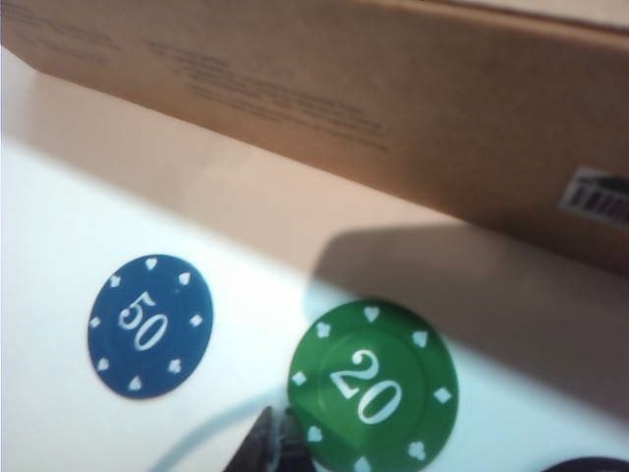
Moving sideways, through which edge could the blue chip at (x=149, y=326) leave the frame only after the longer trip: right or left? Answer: Right
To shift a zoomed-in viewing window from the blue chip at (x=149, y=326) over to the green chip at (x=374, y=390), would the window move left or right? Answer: Right
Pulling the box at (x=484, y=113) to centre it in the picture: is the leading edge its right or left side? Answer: Left
